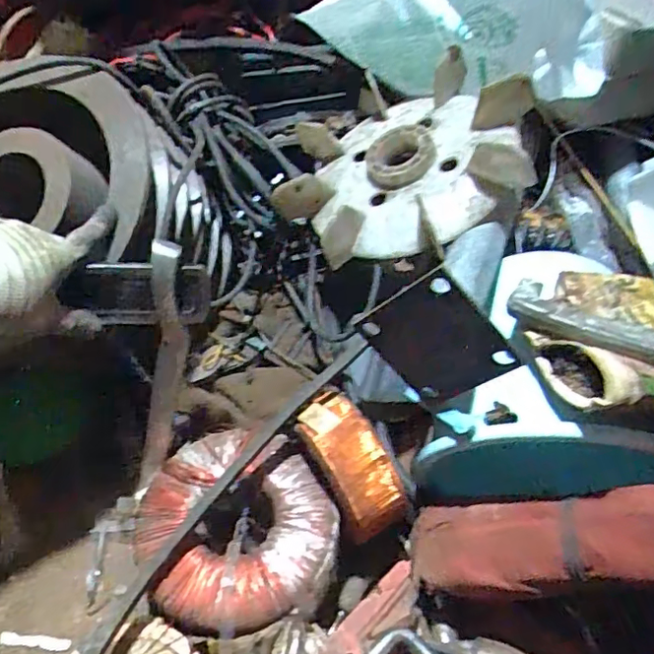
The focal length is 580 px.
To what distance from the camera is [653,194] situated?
64.5 cm

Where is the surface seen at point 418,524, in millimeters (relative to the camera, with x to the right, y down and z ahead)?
(84, 182, 532)

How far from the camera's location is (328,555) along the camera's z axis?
0.497 m

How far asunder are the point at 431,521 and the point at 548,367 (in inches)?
6.96

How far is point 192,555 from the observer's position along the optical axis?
49.8 centimetres

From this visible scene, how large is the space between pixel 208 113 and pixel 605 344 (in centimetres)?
49.4

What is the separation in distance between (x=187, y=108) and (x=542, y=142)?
1.325 feet

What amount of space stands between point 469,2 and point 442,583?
0.562 m

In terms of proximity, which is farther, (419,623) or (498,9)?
(498,9)

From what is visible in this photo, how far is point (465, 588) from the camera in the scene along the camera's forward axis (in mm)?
477

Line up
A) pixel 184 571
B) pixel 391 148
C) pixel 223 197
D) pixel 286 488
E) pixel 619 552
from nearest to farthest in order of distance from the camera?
1. pixel 619 552
2. pixel 184 571
3. pixel 286 488
4. pixel 391 148
5. pixel 223 197

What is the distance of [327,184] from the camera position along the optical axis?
0.638 metres

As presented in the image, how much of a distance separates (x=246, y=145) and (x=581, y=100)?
1.286ft

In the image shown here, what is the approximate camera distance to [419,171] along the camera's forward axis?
23.73 inches

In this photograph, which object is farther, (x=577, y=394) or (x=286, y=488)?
(x=286, y=488)

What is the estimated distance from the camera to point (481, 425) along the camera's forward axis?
1.551 feet

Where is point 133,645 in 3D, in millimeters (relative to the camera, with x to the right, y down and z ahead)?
(-158, 260, 471)

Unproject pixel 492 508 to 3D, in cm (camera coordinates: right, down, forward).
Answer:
(14.3, 15.6, 49.7)

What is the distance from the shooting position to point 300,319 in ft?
2.267

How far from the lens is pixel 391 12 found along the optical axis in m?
0.613

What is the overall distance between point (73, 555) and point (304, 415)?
272 mm

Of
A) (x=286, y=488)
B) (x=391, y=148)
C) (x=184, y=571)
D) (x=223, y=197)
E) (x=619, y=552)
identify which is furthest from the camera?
(x=223, y=197)

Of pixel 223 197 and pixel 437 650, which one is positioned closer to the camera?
pixel 437 650
